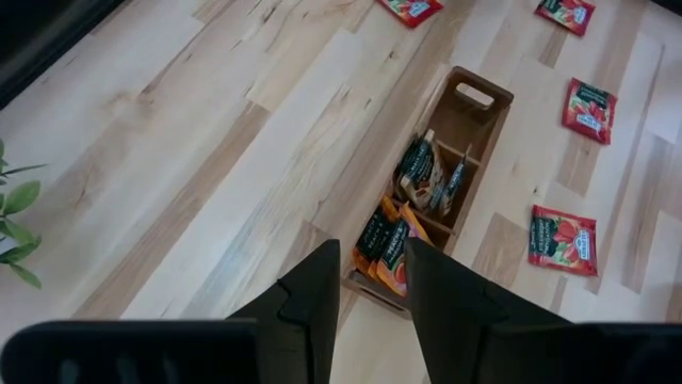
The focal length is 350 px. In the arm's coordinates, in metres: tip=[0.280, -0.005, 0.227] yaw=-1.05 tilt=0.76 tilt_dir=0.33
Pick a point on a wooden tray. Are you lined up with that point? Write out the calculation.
Wooden tray: pixel (465, 121)
Spot straight below the gripper: (310, 310)
Gap right in the image ≈ 0.166 m
Gap up in the image ≈ 0.205 m
Image right, in the arm's axes = (cos(yaw), sin(yaw)) = (cos(-1.05), sin(-1.05)) = (0.498, -0.867)
Image up, in the arm's axes = (-sin(yaw), cos(yaw)) = (0.867, 0.498)
Move = gap right × image right + gap up × image up = 0.166 × (0.498, -0.867) + 0.205 × (0.867, 0.498) = (0.260, -0.042) m
New position = tip + move = (0.280, -0.005) + (0.260, -0.042) = (0.540, -0.047) m
Length of the move = √(0.260² + (-0.042)²) = 0.263 m
Lined up (within 0.02 m)? 0.263 ≥ 0.02, so no
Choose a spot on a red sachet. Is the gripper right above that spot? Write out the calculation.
Red sachet: pixel (562, 250)
Spot straight below the gripper: (310, 310)
Gap right in the image ≈ 0.264 m
Gap up in the image ≈ 0.062 m
Image right, in the arm's axes = (cos(yaw), sin(yaw)) = (cos(-1.05), sin(-1.05)) = (0.498, -0.867)
Image up, in the arm's axes = (-sin(yaw), cos(yaw)) = (0.867, 0.498)
Move = gap right × image right + gap up × image up = 0.264 × (0.498, -0.867) + 0.062 × (0.867, 0.498) = (0.185, -0.198) m
New position = tip + move = (0.280, -0.005) + (0.185, -0.198) = (0.465, -0.203) m
Length of the move = √(0.185² + (-0.198)²) = 0.271 m
Lined up (within 0.02 m)? 0.271 ≥ 0.02, so no
